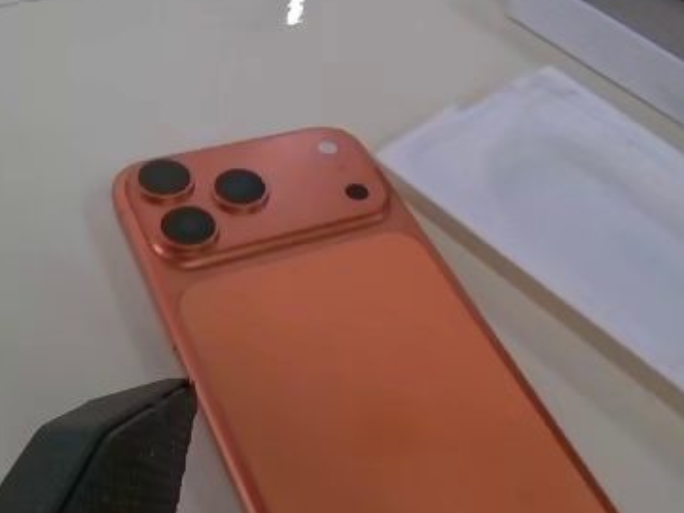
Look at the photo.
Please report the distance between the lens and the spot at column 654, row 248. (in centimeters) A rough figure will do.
23 centimeters.

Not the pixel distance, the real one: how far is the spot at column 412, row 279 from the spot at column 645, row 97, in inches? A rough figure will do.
6 inches.

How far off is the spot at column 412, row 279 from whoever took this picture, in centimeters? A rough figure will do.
21 centimeters.

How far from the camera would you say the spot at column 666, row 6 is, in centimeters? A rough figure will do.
35 centimeters.

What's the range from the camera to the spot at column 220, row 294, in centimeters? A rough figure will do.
19 centimeters.

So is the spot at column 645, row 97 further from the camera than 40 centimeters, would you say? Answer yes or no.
No.

